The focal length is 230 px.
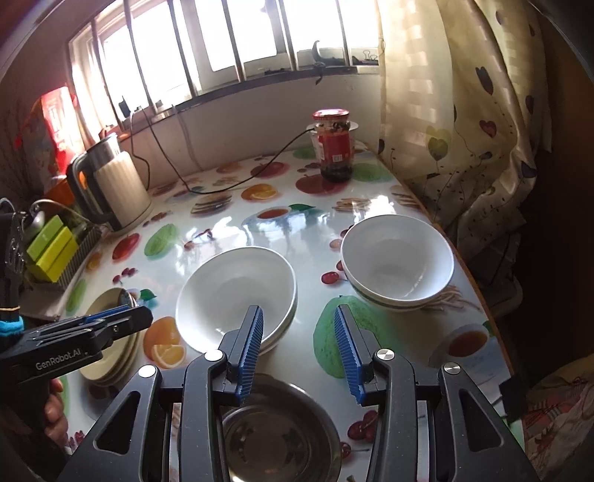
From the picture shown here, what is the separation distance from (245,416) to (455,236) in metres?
0.522

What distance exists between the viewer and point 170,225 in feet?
1.378

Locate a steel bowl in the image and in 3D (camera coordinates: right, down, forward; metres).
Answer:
(274, 430), at (-0.018, 0.152, 0.151)

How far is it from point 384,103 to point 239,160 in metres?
0.421

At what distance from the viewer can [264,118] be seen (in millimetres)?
526

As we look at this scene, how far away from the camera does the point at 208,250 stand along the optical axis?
1.110 ft

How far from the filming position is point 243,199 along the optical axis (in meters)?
0.433

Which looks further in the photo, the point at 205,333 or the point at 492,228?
the point at 492,228

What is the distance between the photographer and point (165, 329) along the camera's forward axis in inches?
9.68

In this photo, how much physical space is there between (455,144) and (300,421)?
0.533 meters

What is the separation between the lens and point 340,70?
0.440 metres

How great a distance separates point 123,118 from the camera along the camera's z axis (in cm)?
46.4

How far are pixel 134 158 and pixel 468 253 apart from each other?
37.58 inches

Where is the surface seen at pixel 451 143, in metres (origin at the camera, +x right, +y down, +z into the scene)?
(0.319, -0.224, 0.352)

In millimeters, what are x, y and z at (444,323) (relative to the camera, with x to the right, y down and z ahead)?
(153, 74, 193)

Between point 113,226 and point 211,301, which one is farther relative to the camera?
point 113,226

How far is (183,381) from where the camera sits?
0.065 meters

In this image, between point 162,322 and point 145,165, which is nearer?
point 162,322
